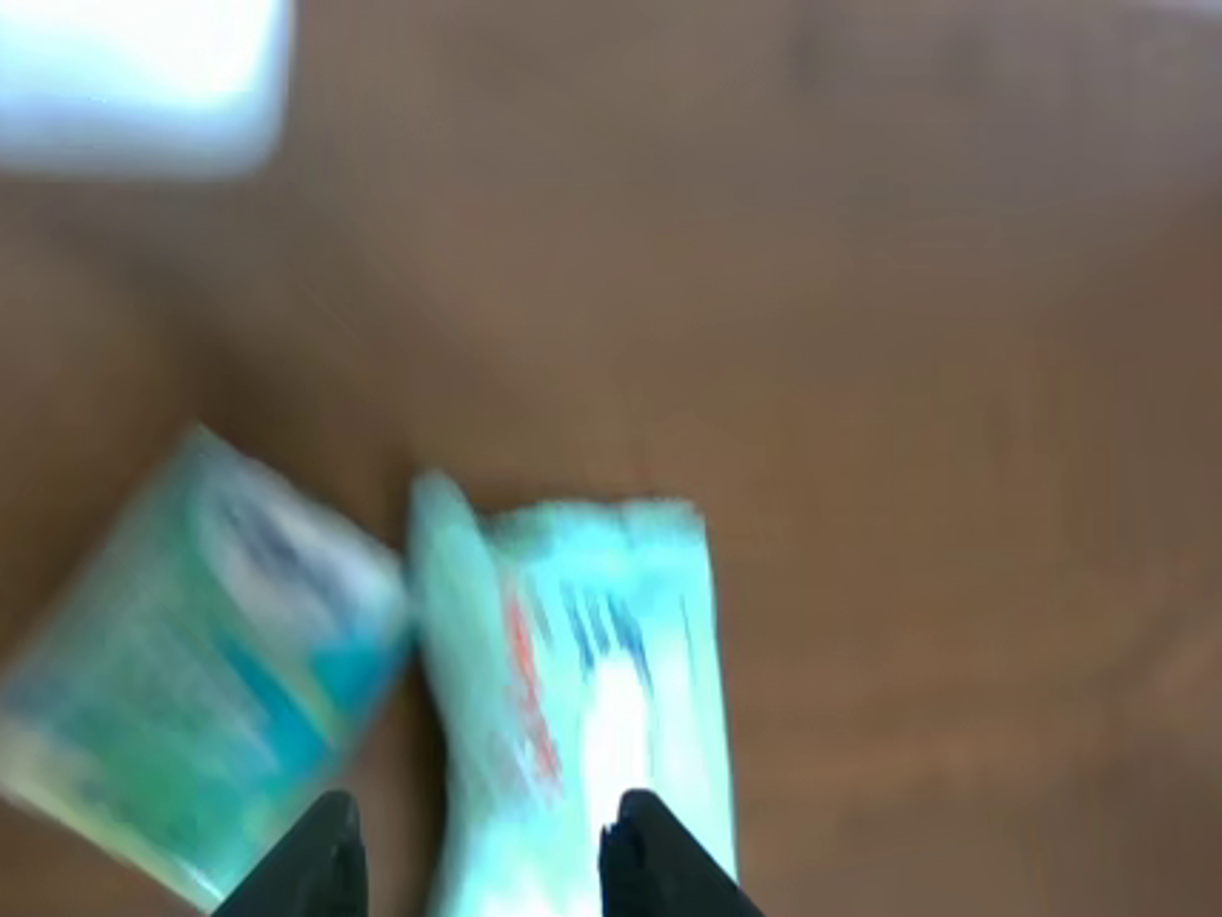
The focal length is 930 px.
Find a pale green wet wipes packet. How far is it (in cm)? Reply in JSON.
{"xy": [169, 718], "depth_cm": 16.1}
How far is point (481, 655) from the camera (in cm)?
18.6
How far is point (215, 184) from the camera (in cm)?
23.4
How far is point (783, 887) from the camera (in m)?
0.23
